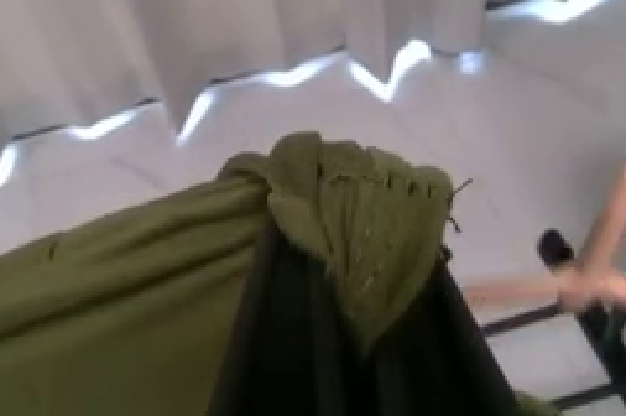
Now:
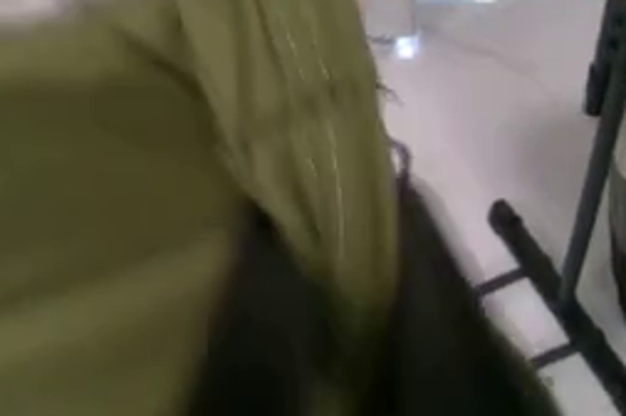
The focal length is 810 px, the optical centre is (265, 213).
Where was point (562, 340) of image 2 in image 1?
[603, 380]
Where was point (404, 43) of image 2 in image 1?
[468, 58]
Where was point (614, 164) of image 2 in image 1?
out of view
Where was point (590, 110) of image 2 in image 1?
out of view
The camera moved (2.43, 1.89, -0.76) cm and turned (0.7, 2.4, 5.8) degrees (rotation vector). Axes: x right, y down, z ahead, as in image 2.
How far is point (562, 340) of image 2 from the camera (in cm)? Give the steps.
In image 1: (603, 380)
Lens distortion: small
Corrected for the turn = (603, 380) rotated by (-0.7, -2.4, -5.8) degrees = (580, 355)
Parallax in x = 580 - 562 = 18 px
Pixels from centre = 580 - 265 = 315 px
Depth = (focal length * move right - pixels from centre * move ahead) / parallax = (810 * 2.43 - 315 * (-0.76)) / 18 = (1968.3 - (-239.4)) / 18 = 2207.7 / 18 = 122.6 cm
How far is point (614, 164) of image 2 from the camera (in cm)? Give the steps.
In image 1: out of view, so can't triangulate
Estimated depth ≈ 96.9 cm
